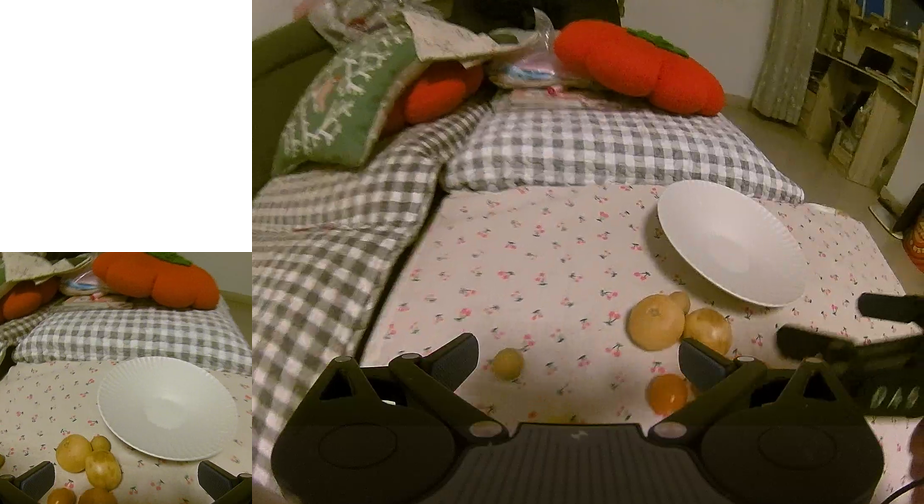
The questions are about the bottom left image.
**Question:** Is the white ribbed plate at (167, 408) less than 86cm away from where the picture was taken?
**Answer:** yes

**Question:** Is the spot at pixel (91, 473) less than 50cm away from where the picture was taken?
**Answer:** yes

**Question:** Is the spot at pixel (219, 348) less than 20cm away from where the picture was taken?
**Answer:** no

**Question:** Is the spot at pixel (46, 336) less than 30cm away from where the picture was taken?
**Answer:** no

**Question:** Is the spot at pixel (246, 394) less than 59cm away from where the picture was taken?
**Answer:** yes

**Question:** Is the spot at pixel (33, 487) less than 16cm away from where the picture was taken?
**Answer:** yes

